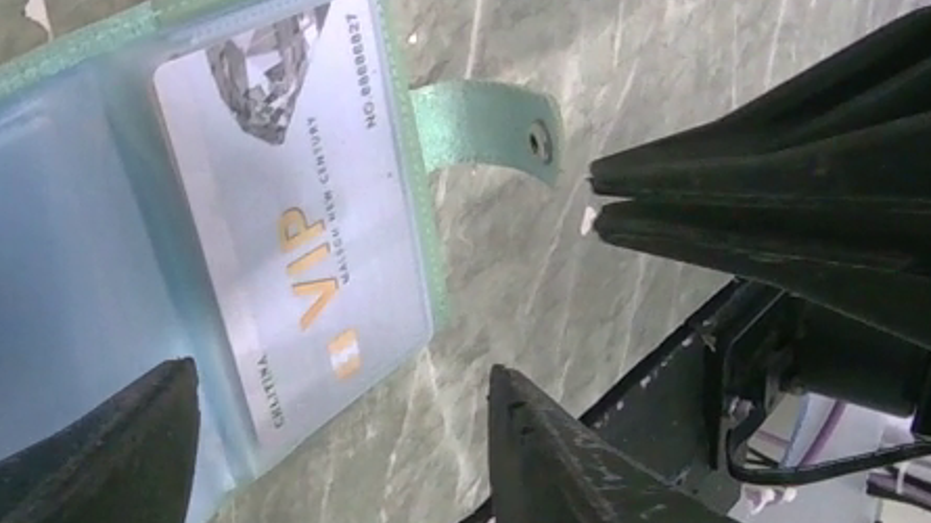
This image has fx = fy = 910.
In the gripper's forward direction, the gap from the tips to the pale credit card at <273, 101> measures 6 centimeters.
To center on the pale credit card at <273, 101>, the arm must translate left.
